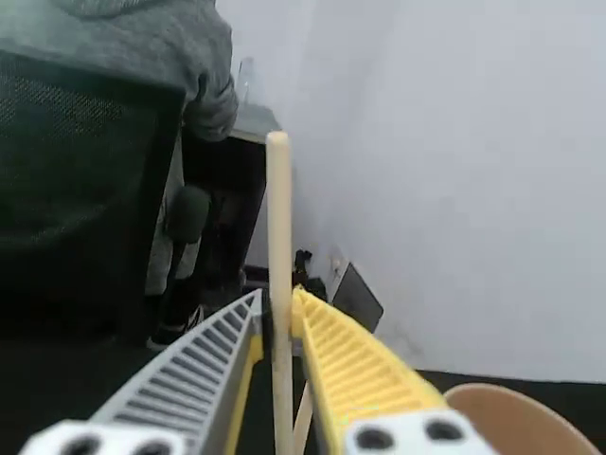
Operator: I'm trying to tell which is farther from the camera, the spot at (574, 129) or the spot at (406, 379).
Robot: Of the spot at (574, 129) and the spot at (406, 379), the one farther from the camera is the spot at (574, 129).
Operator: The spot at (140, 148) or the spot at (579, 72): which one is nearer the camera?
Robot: Of the spot at (140, 148) and the spot at (579, 72), nearest the camera position is the spot at (140, 148).
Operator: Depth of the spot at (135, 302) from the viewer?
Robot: The spot at (135, 302) appears at a camera distance of 69 centimetres.
